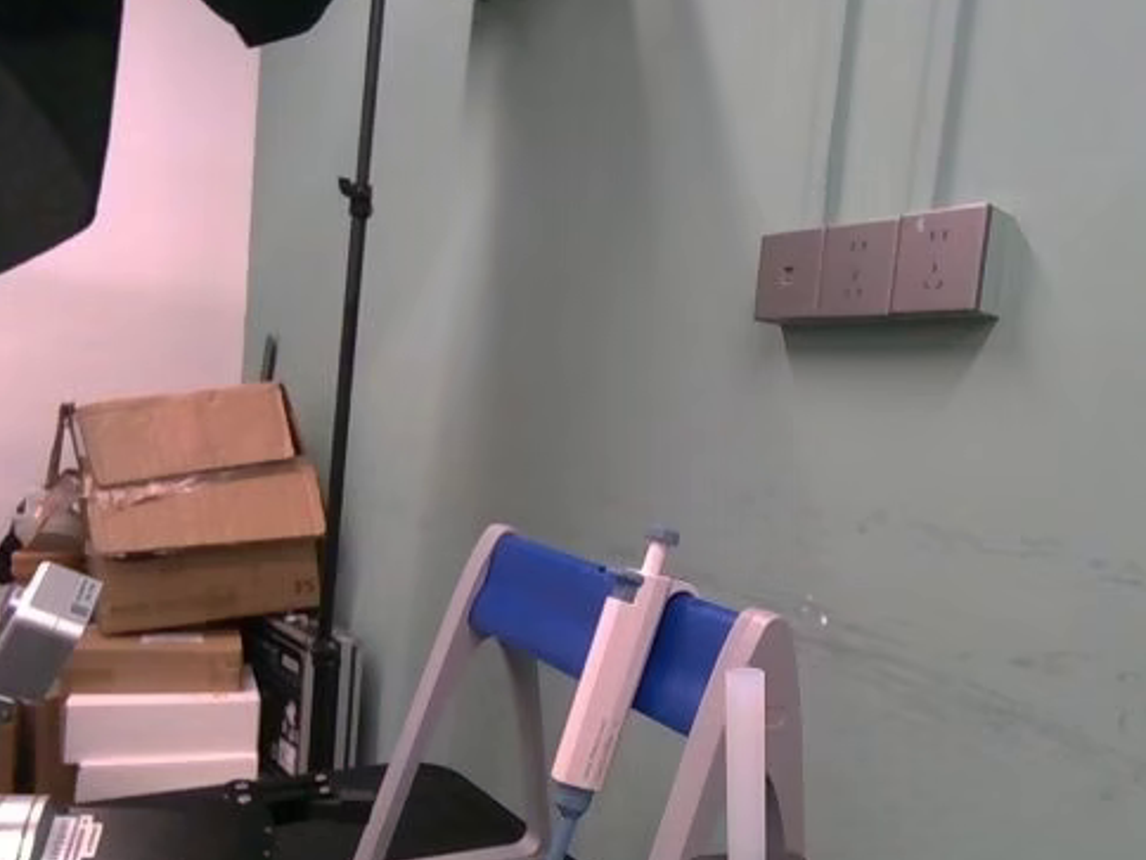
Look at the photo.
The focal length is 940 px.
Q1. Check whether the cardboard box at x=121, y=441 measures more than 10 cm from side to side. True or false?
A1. True

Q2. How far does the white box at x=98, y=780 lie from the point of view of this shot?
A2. 158.5 cm

